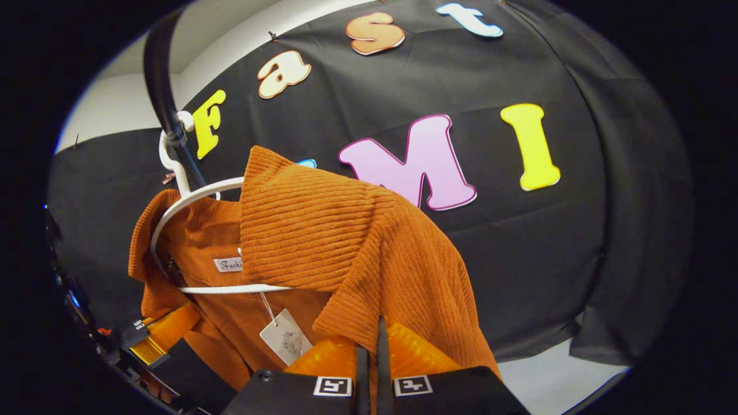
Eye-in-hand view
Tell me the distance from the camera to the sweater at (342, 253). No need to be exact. about 0.11 m
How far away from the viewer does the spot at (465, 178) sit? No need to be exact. about 0.56 m
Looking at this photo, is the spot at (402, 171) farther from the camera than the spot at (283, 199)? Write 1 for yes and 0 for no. 1
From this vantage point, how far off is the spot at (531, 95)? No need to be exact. about 0.47 m
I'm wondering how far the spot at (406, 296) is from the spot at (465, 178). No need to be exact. about 0.53 m
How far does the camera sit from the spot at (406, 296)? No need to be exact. about 0.12 m
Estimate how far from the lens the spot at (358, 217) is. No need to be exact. about 0.12 m
